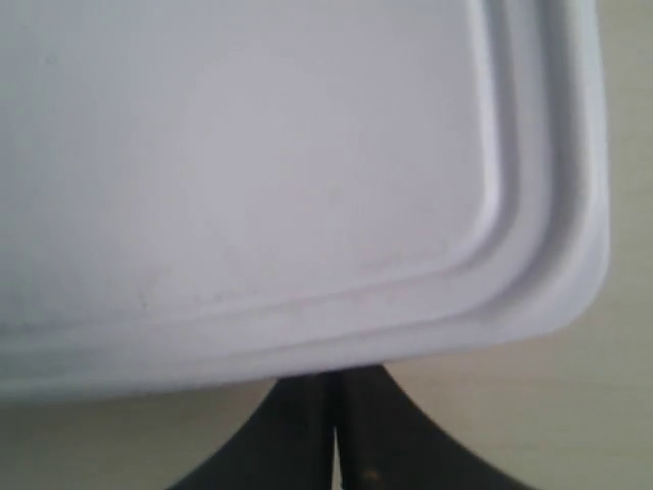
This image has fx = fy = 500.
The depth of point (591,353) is 0.133 m.
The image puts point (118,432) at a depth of 0.178 m.
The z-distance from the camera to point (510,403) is 0.139 m.
